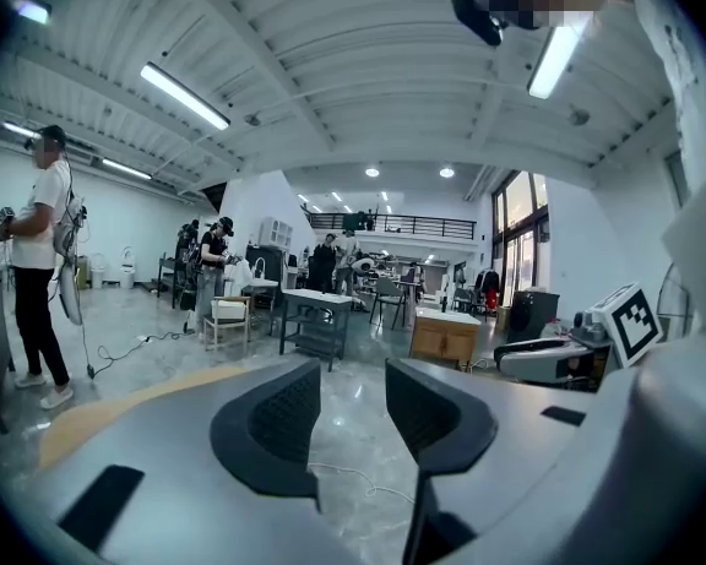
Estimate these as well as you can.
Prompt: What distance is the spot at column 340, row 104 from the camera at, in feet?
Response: 5.0 ft.

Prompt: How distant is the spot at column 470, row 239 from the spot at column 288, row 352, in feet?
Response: 18.8 ft.

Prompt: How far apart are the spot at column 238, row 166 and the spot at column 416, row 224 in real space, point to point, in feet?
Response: 16.1 ft.

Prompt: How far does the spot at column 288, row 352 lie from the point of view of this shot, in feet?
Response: 7.1 ft.

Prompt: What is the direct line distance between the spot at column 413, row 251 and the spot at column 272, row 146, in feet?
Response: 15.4 ft.

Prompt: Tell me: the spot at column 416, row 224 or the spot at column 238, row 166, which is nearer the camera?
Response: The spot at column 238, row 166.

